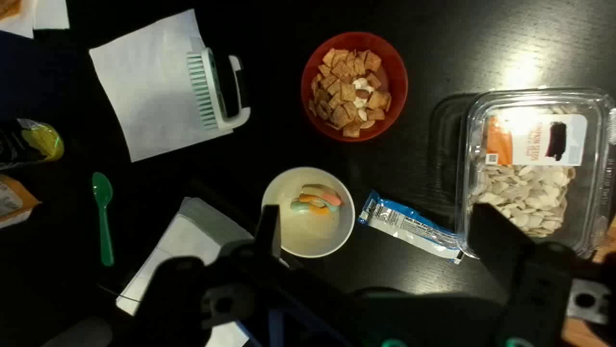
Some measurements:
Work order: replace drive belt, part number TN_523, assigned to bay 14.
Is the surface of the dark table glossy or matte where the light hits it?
Glossy
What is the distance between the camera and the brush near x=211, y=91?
The brush near x=211, y=91 has a depth from the camera of 0.45 m.
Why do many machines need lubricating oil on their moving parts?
Oil reduces friction and wear between the parts as they move.
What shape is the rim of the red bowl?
Round
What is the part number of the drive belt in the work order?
TN_523
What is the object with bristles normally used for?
Scrubbing or cleaning things
